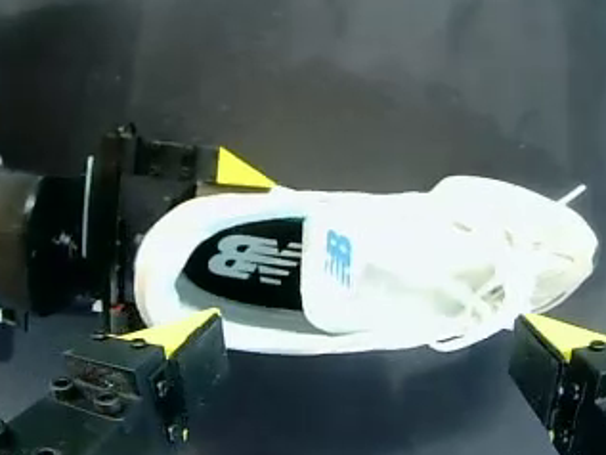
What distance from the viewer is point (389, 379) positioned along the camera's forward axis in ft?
0.960

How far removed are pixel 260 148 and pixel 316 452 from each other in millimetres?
246

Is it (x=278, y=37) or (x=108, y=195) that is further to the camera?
(x=278, y=37)

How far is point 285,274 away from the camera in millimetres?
239

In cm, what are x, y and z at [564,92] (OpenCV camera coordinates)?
(21.3, -10.7, 26.5)

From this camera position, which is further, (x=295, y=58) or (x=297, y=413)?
(x=297, y=413)

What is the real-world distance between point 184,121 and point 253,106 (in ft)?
0.161

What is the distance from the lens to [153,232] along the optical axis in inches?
6.95

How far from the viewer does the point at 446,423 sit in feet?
0.991

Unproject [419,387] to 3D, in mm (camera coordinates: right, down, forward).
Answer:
(88, 130, 295)

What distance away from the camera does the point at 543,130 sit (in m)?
0.269

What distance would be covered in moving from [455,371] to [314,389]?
0.113 meters

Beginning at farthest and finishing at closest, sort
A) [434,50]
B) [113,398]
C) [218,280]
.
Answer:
[434,50] > [218,280] > [113,398]

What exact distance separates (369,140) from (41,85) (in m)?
0.258

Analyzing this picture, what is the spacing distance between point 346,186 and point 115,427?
22.7 centimetres

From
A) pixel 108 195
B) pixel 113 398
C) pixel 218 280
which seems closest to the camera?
pixel 113 398

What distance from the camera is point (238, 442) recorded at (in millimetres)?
297

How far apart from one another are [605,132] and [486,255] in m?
0.202

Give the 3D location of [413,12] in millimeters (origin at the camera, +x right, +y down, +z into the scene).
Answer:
(77, -156, 254)

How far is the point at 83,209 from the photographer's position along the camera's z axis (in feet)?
0.669

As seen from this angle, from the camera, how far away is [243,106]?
0.260 m

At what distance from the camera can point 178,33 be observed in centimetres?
25.1

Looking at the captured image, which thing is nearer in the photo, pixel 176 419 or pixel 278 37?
pixel 176 419
